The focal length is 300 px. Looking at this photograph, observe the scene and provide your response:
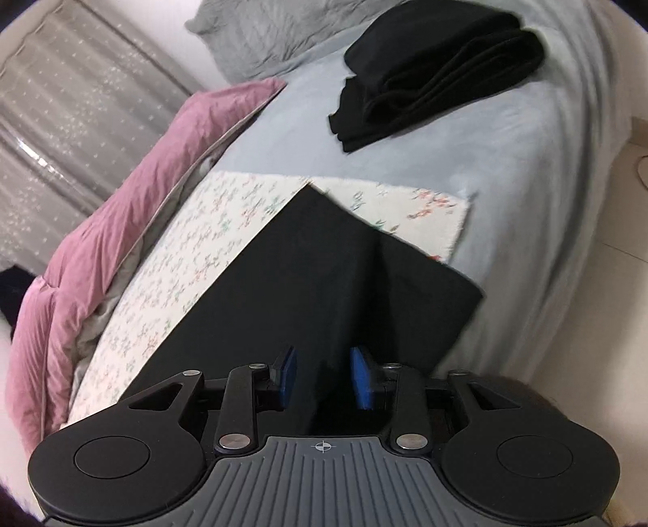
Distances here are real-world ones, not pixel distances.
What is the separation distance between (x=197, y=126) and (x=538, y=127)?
2.950 ft

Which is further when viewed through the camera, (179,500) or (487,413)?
(487,413)

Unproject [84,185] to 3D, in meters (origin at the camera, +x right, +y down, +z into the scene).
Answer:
(-1.911, -0.733, 1.695)

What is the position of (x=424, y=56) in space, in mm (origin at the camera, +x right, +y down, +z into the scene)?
(106, -243, 251)

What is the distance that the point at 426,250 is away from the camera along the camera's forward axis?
0.200 meters

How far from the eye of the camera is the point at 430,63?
252 mm

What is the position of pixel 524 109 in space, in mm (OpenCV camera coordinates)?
(179, -154, 198)

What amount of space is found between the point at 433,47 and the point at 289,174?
0.868 feet

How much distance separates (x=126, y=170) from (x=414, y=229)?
96.27 inches

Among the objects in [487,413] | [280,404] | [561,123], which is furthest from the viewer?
[561,123]

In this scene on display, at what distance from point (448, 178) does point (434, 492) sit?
0.754 feet

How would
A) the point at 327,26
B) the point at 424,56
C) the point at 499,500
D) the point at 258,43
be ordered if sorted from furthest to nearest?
the point at 258,43 → the point at 327,26 → the point at 424,56 → the point at 499,500

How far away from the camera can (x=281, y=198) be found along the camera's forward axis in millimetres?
380

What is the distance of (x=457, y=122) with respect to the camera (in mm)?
247

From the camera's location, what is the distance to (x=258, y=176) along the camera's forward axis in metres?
0.496

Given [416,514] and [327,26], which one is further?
[327,26]

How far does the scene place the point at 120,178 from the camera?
184.0 centimetres

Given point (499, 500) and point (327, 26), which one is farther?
point (327, 26)

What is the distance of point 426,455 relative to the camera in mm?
52

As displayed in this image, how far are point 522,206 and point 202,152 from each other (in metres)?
0.859

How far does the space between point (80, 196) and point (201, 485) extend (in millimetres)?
2573

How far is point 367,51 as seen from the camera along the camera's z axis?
13.35 inches

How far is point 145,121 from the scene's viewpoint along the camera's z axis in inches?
71.57
